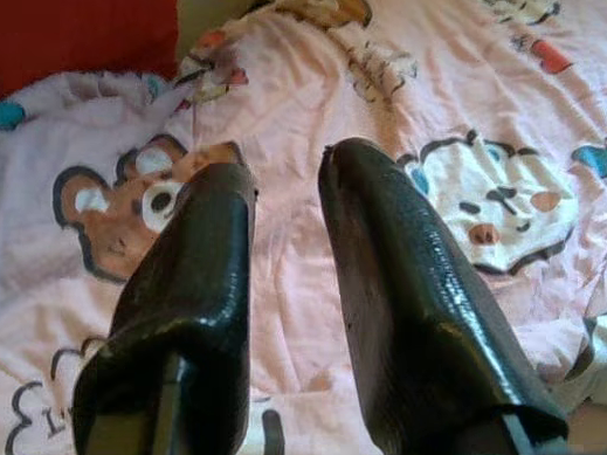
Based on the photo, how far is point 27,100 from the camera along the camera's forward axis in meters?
0.49

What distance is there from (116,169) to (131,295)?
44.4 centimetres

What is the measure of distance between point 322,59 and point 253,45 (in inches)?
4.18

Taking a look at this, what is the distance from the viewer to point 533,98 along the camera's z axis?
63.2 cm

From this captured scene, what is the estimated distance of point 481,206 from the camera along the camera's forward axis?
493 mm

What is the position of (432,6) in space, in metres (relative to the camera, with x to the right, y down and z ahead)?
(0.211, -0.365, 0.785)

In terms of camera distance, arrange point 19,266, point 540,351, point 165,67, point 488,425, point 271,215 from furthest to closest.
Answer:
point 165,67 → point 271,215 → point 19,266 → point 540,351 → point 488,425

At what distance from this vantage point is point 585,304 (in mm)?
409

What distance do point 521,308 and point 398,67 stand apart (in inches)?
14.23

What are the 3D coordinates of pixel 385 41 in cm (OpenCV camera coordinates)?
(11.7, -27.1, 69.0)

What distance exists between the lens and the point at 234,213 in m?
0.07

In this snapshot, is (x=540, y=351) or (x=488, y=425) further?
(x=540, y=351)

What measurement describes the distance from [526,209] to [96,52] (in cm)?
52.4

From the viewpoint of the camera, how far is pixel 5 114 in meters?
0.46

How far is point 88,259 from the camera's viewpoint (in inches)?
15.78

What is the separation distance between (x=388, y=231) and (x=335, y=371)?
242mm

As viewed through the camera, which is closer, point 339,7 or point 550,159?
point 550,159

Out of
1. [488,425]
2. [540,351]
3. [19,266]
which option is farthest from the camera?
[19,266]

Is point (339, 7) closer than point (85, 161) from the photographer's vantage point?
No

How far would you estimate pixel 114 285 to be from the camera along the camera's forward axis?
391 mm

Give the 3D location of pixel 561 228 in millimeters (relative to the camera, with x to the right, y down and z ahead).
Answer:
(256, 1, 477)

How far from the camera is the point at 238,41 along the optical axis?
69.3 centimetres

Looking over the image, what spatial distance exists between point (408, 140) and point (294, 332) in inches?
10.81
